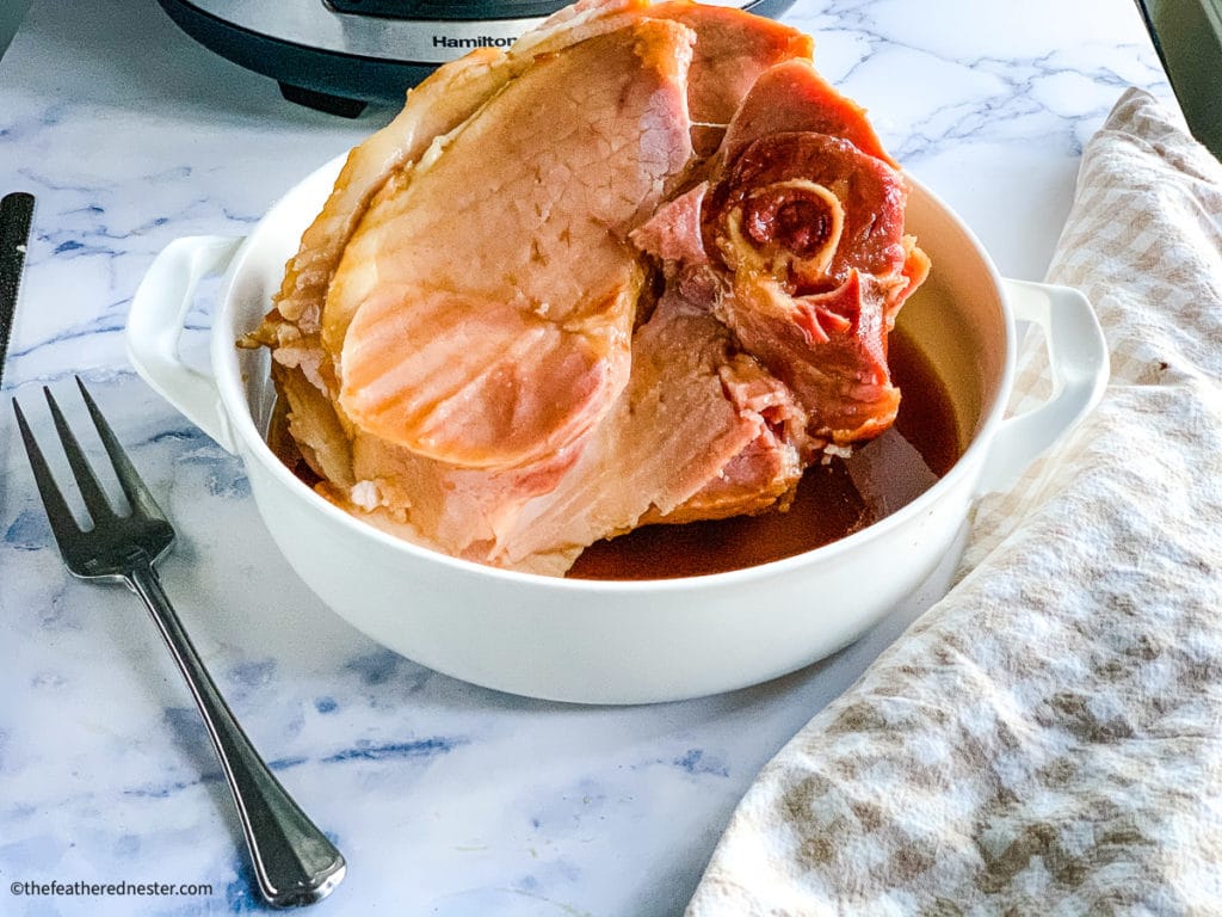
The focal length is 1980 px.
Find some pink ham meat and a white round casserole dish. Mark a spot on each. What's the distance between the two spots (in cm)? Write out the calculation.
Pink ham meat: pixel (513, 265), depth ≈ 64.2 cm
White round casserole dish: pixel (618, 614), depth ≈ 58.1 cm
Offset in the image plane ≈ 11.3 cm
Depth offset = 64.2 - 58.1 = 6.1 cm
Distance = sqrt(offset in the image plane^2 + depth offset^2) = sqrt(11.3^2 + 6.1^2) = 12.8 cm
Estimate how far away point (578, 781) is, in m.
0.630
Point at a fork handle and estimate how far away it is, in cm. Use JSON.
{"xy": [250, 777], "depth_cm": 61.2}
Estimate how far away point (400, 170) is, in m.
0.650
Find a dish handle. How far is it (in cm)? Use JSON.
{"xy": [168, 324], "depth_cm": 66.8}
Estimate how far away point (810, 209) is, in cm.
63.1
